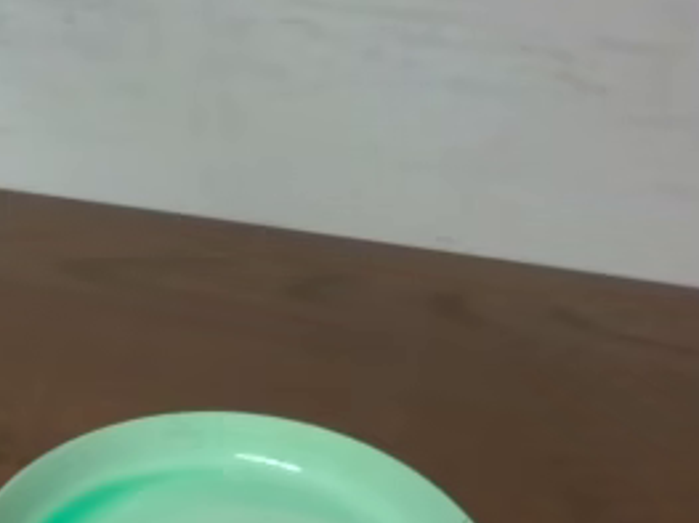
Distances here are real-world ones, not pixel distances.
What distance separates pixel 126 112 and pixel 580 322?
1.102 ft

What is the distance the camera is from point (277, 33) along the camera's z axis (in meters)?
0.586

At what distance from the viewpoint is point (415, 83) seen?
1.980ft

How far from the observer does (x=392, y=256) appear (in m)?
0.635

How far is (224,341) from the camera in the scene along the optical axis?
1.588ft

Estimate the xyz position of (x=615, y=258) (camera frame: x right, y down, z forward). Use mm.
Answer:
(182, 0, 661)

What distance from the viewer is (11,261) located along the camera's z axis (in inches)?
20.86

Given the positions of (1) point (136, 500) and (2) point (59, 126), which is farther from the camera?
(2) point (59, 126)

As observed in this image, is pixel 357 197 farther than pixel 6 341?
Yes

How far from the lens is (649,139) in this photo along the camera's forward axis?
2.050 feet

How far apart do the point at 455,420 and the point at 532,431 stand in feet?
0.130

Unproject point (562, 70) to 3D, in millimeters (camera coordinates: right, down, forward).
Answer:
(131, -121, 603)

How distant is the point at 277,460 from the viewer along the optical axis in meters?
0.360

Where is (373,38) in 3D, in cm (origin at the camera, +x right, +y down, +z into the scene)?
(1.2, -14.5, 58.9)

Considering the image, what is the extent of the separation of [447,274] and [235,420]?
29.0 centimetres

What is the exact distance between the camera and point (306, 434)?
36.1 cm

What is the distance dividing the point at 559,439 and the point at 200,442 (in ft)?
0.640

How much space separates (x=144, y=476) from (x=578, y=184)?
0.402 metres

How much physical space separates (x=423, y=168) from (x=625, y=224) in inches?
5.71

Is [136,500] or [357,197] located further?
[357,197]

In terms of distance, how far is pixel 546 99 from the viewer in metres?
0.611
